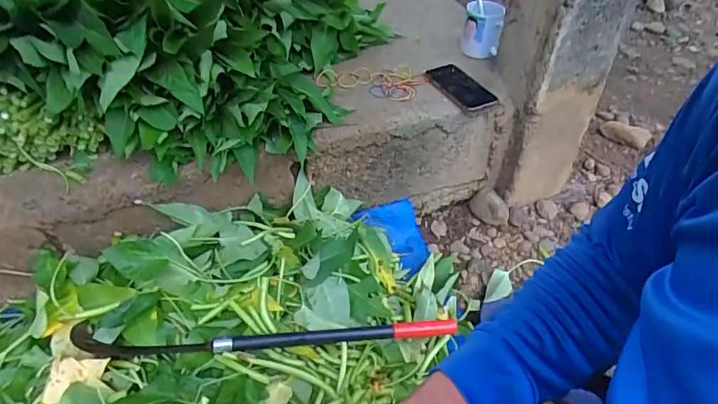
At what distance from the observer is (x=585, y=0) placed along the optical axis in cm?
79.2

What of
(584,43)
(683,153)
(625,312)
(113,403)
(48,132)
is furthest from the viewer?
(584,43)

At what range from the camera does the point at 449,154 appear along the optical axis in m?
0.987

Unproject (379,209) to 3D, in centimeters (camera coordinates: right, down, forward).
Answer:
(4.4, 1.5, 101.2)

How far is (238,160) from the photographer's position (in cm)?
78.8

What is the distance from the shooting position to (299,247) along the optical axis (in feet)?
2.801

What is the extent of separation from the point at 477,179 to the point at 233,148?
562mm

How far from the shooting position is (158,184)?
0.759 meters

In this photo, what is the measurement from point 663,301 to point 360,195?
738 mm

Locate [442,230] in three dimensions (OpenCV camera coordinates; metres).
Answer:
(0.187, 0.064, 1.061)

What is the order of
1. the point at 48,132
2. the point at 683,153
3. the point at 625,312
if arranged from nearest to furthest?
the point at 683,153 → the point at 625,312 → the point at 48,132

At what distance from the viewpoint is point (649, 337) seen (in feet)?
0.791

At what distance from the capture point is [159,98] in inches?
27.99

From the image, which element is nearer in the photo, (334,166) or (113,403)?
(113,403)

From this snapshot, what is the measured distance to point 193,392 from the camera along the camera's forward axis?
2.125 feet

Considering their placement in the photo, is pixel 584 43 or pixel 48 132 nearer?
pixel 48 132

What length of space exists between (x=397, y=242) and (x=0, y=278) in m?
0.691

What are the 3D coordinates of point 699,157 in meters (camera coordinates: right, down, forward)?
(0.176, -0.023, 0.240)

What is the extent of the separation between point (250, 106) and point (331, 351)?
40.4cm

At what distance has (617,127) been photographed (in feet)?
4.312

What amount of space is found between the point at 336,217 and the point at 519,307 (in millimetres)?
557

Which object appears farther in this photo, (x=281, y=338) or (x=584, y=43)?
(x=584, y=43)

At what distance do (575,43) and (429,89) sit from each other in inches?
10.74
